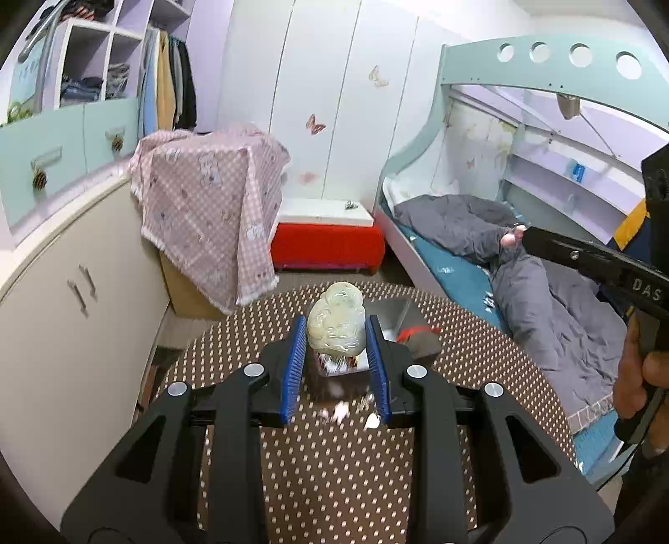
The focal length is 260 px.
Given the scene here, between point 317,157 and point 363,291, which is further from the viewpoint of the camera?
point 317,157

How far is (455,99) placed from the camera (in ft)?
4.70

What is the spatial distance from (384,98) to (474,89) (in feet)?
2.33

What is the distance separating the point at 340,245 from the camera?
4.992 feet

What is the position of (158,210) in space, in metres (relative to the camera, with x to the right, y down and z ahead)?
(-0.685, -0.191, 0.819)

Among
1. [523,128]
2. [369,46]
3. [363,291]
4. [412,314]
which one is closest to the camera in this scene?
[412,314]

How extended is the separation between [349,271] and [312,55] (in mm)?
1403

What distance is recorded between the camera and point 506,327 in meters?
0.79

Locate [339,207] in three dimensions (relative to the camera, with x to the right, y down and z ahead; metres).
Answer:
(0.026, -0.330, 1.616)

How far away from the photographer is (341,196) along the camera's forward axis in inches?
67.78

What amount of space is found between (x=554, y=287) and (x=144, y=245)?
1826 mm

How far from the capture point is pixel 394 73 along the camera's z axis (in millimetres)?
1301

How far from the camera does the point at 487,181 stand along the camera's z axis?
1830mm

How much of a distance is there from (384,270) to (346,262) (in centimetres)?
32.0

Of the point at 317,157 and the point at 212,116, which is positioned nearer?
the point at 212,116

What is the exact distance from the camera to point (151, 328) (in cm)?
88.8

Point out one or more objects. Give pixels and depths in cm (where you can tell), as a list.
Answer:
- dotted round table (335, 460): 19.8 cm
- stand (209, 209): 86.2 cm
- red bench (326, 247): 150.8 cm
- pale green jade pendant (335, 322): 12.0 cm
- dark metal box (402, 322): 30.9 cm
- cream cabinet (63, 314)

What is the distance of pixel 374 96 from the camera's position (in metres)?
1.38
